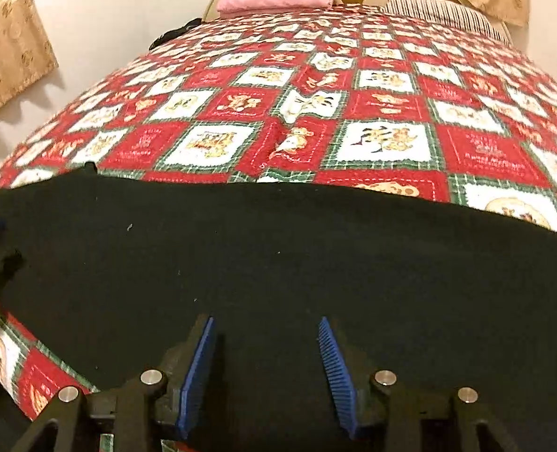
(1) What is the depth value of the spot at (x=379, y=86) in inches? Leave out the unit.
Solution: 13.0
(2) Given the spot at (x=478, y=126) and the spot at (x=392, y=236), return the one farther from the camera.
Solution: spot at (x=478, y=126)
(3) More than 8 inches between the camera and the spot at (x=108, y=116)? Yes or no?
Solution: yes
(4) Tell me the distance between the spot at (x=270, y=283) and the spot at (x=379, y=86). (Unit: inches) Leave out the unit.
Solution: 12.4
(5) How far does the camera sit from the spot at (x=492, y=146) in inches? Leave out the unit.
Solution: 7.5
(6) From where this photo was taken, how far away is the spot at (x=270, y=283) in inches? Leave out the unit.
Solution: 5.5
(7) Depth of the spot at (x=361, y=308) from the viewer in inches? Leave out the unit.
Solution: 4.8
